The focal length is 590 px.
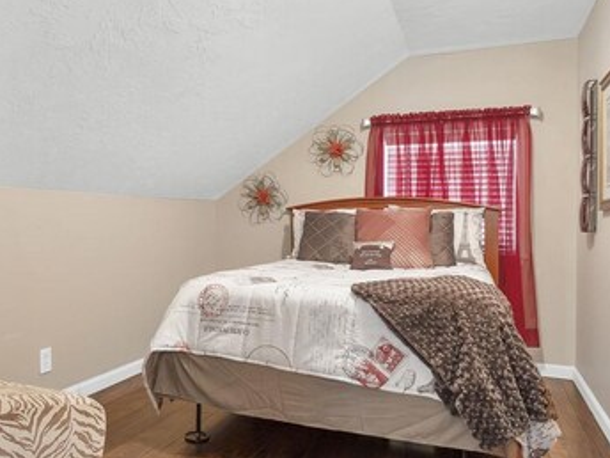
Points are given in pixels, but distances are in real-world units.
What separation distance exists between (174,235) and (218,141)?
0.81 m

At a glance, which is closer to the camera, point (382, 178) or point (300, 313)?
point (300, 313)

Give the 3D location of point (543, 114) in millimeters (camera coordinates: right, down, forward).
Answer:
(1516, -736, 4063)

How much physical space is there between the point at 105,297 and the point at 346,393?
1.74 meters

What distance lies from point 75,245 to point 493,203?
106 inches

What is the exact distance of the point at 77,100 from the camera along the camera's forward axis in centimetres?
241

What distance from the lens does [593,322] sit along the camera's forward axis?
3349 mm

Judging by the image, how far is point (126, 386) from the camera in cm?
337

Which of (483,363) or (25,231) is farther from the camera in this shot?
(25,231)

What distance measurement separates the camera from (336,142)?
440cm

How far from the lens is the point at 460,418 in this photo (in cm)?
212

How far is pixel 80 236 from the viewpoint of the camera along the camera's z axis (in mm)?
3120

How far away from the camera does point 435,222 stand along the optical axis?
3.60 metres

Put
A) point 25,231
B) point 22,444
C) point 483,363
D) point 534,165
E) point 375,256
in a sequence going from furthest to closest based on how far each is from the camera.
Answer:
point 534,165
point 375,256
point 25,231
point 483,363
point 22,444

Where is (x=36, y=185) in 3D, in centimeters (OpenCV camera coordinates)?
(-133, -22, 276)

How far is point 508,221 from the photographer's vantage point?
13.4 ft

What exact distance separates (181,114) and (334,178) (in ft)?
5.23

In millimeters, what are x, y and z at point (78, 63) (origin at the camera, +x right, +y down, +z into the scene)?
(-892, -653, 2221)

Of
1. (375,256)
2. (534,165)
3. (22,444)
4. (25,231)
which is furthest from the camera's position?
(534,165)

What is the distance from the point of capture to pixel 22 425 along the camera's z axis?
1.58 meters

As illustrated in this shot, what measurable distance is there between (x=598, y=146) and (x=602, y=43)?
0.53 metres

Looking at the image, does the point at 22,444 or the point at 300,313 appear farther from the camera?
the point at 300,313

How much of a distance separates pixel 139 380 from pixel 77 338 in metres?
0.60
